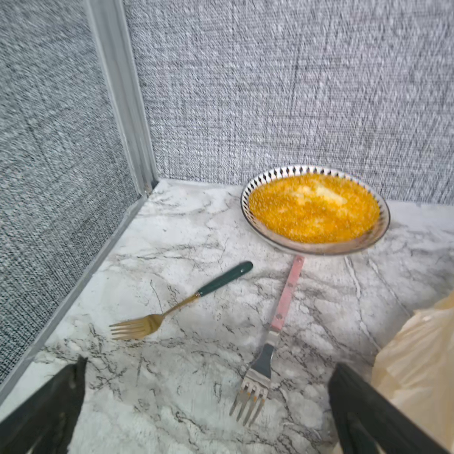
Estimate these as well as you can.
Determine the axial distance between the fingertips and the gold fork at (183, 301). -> 17.6 cm
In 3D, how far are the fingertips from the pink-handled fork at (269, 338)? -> 19.7 cm
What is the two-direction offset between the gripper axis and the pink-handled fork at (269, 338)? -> 7.3 cm to the right, 12.8 cm down
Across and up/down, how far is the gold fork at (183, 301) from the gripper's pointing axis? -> 2.0 cm to the left, 12.2 cm down
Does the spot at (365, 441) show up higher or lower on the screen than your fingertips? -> lower
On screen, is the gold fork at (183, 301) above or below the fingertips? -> above
